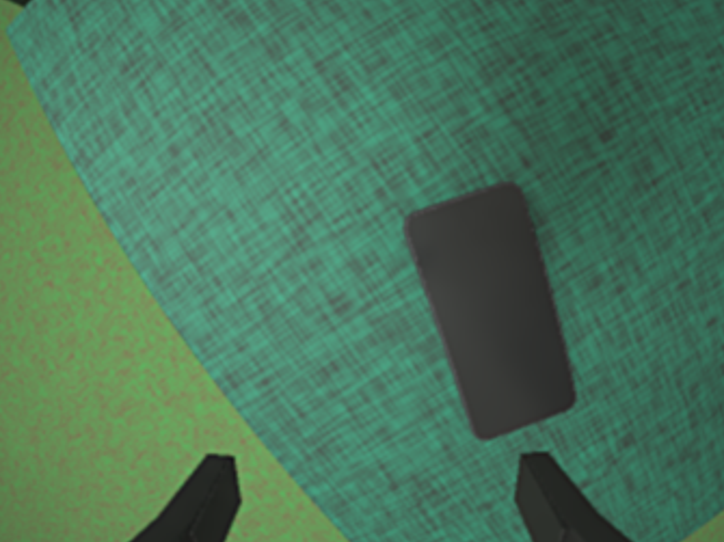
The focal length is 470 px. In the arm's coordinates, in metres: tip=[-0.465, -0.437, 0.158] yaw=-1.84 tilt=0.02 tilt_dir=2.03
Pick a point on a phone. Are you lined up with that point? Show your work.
Phone: pixel (493, 307)
Spot straight below the gripper: (381, 307)
Gap right in the picture ≈ 0.063 m
Gap up in the picture ≈ 0.002 m
Picture right, in the arm's axes = (cos(yaw), sin(yaw)) = (cos(-1.84), sin(-1.84)) = (-0.266, -0.964)
Picture up, in the arm's axes = (-sin(yaw), cos(yaw)) = (0.964, -0.266)
Move = gap right × picture right + gap up × picture up = 0.063 × (-0.266, -0.964) + 0.002 × (0.964, -0.266) = (-0.015, -0.061) m
Goal = tip + move = (-0.465, -0.437) + (-0.015, -0.061) = (-0.480, -0.498) m
Distance to move = √((-0.015)² + (-0.061)²) = 0.063 m
Lined up (within 0.02 m)? 0.063 ≥ 0.02, so no
